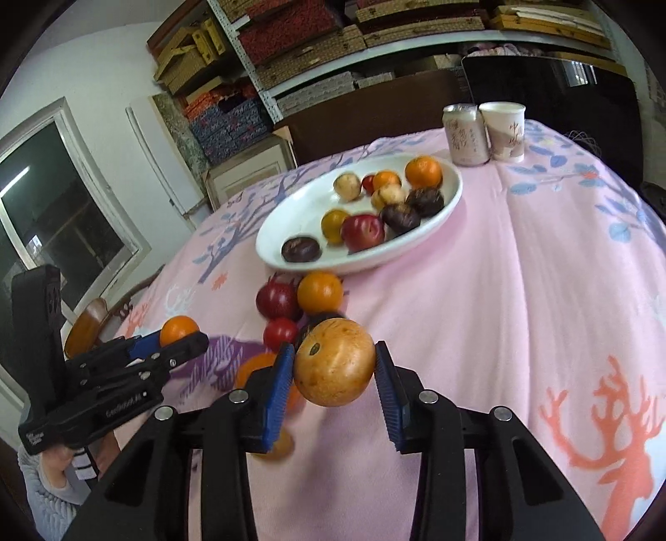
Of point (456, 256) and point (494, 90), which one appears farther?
point (494, 90)

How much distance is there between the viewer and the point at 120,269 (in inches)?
40.36

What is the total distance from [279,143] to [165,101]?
91.9 centimetres

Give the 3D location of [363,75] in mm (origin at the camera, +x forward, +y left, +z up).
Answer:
(923, -138, 1000)

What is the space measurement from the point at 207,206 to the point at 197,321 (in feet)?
4.737

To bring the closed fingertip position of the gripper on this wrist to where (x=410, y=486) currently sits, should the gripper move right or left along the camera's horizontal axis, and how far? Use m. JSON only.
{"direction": "right", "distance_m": 0.039}

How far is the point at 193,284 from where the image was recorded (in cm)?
38.1

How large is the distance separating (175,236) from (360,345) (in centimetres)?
151.7

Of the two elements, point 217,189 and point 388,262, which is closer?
point 388,262

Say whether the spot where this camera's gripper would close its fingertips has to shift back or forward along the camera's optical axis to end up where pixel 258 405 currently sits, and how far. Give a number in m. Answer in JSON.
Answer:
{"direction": "back", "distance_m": 0.057}

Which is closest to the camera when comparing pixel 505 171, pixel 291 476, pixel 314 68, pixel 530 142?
pixel 291 476

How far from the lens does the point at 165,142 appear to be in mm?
1111

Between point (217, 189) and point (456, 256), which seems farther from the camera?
point (217, 189)

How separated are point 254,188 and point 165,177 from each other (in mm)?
1004

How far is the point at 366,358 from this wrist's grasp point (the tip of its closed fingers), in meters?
0.026

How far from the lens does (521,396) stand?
105 mm

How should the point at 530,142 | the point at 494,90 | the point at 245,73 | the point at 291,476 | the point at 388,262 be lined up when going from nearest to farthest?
1. the point at 291,476
2. the point at 388,262
3. the point at 530,142
4. the point at 494,90
5. the point at 245,73

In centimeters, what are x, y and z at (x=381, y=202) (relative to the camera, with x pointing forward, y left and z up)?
(25.7, -4.9, 8.5)

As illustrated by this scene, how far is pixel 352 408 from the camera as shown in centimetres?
14.9

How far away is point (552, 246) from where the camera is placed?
6.19 inches

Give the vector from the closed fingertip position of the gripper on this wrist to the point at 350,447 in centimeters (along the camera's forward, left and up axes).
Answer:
(0.1, -0.9, -6.1)

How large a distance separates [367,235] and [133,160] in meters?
1.503

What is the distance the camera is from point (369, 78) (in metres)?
0.871

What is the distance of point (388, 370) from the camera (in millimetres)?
91

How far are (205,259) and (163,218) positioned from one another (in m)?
1.104

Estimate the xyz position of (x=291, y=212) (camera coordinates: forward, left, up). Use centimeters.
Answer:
(36.3, 6.4, 10.4)

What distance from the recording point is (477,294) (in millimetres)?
169
